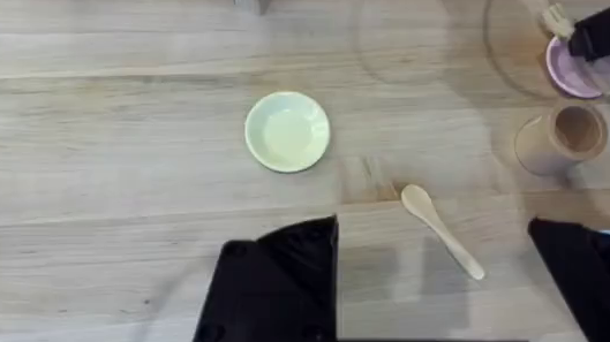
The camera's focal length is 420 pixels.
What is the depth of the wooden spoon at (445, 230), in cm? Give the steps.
Physical size ~ 10.9 cm
Edge pixels: (405, 188), (484, 271)
Apparent size = sqrt((484 - 405)**2 + (271 - 188)**2) = 115 px
Depth = focal length * physical size / apparent size = 420 * 10.9 / 115 = 39.8 cm
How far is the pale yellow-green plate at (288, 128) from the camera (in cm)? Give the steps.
Physical size ~ 7.9 cm
Edge pixels: (258, 102), (317, 160)
Apparent size = sqrt((317 - 258)**2 + (160 - 102)**2) = 83 px
Depth = focal length * physical size / apparent size = 420 * 7.9 / 83 = 40.0 cm
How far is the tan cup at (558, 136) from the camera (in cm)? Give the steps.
Physical size ~ 5.4 cm
Edge pixels: (546, 112), (574, 165)
Apparent size = sqrt((574 - 546)**2 + (165 - 112)**2) = 60 px
Depth = focal length * physical size / apparent size = 420 * 5.4 / 60 = 37.8 cm
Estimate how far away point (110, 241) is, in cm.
37.2
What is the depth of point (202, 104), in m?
0.405
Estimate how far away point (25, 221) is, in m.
0.367
